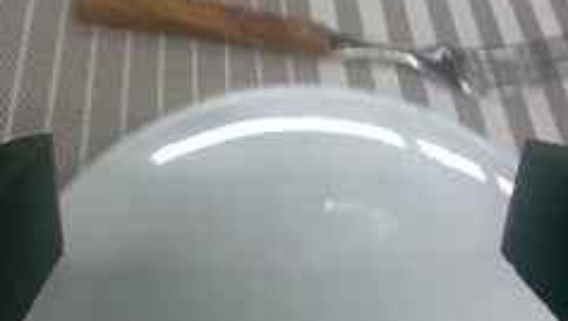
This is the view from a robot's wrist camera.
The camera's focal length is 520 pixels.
distance from camera to the surface at (367, 247) in inches? -> Somewhere near 7 inches.
How far away does the plate seen at (300, 267) sit from the point where this was shot in inches? -> Roughly 7 inches from the viewpoint.
Report the point-to-point distance between the plate seen at (300, 267) and the surface at (480, 5). Answer in inches. -> Around 6 inches.
Where along the depth axis is the surface at (204, 152), counting from the camera in inches? -> Approximately 7 inches.
Distance of the surface at (173, 310) from the lens in inches? -> Around 6 inches.
Which is the more faraway one, the surface at (480, 5) or the surface at (384, 192)? -> The surface at (480, 5) is further.
